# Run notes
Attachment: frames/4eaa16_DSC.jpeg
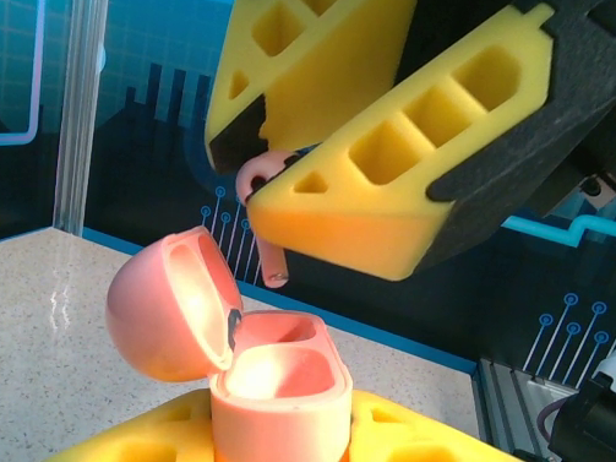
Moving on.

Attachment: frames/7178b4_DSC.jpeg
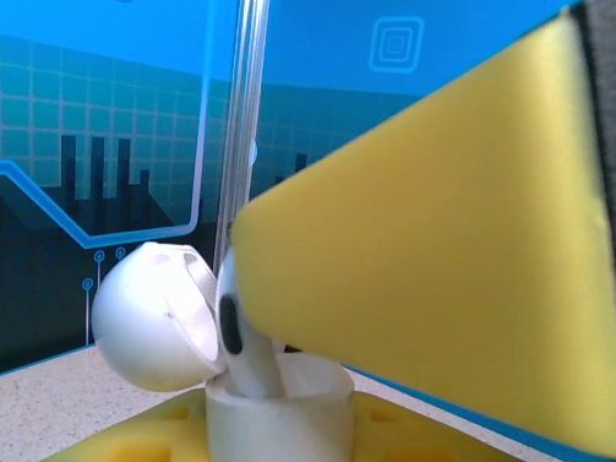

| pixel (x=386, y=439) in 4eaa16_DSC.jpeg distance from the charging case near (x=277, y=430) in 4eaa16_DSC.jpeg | 0.021 m |
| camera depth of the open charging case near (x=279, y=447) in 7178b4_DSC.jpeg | 0.059 m |
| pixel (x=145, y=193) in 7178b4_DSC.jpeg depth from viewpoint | 0.720 m |
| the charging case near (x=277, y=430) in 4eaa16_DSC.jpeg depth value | 0.060 m |
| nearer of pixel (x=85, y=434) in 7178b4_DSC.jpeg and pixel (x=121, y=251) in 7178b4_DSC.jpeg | pixel (x=85, y=434) in 7178b4_DSC.jpeg |
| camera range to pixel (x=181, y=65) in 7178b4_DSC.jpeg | 0.729 m |
